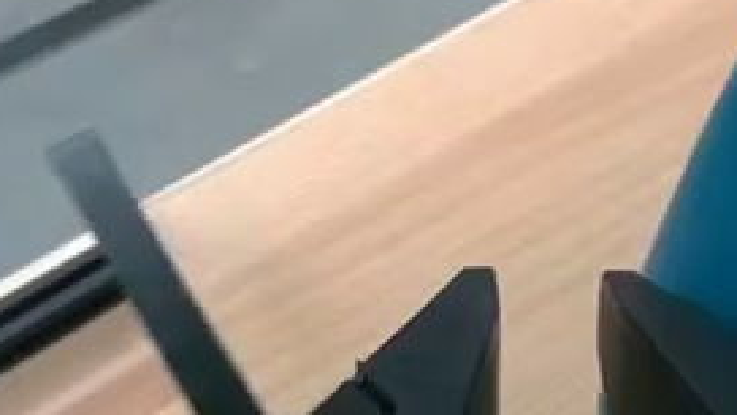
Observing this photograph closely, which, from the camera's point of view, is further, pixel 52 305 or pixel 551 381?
pixel 52 305

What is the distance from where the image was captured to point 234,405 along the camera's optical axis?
0.171m

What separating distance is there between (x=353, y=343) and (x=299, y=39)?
1410 mm

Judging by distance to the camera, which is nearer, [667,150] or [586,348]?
[586,348]

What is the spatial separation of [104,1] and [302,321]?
1577 mm

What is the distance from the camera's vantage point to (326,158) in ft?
0.783

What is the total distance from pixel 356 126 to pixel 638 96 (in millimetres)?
80

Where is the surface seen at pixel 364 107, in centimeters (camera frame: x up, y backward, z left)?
(2.9, -24.8, 0.1)

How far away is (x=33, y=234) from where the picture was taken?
1.382 meters

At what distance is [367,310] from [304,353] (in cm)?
1.8

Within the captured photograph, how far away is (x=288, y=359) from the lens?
0.207 metres

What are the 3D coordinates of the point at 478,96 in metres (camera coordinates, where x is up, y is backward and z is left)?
(0.032, -0.247, -0.032)

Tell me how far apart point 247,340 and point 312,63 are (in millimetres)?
1358

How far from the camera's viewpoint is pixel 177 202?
0.767 feet

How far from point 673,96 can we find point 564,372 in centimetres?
9.1

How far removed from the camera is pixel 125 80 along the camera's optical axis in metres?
1.548

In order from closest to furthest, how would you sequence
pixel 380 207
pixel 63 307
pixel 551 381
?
pixel 551 381 → pixel 380 207 → pixel 63 307

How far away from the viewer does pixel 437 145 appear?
23.9 centimetres

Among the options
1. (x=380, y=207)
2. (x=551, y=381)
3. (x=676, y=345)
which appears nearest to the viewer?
(x=676, y=345)

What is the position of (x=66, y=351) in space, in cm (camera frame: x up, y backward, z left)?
(-5.5, -36.3, 11.7)

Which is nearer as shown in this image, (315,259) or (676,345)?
(676,345)

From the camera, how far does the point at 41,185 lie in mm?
1435

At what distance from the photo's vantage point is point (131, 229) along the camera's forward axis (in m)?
0.194
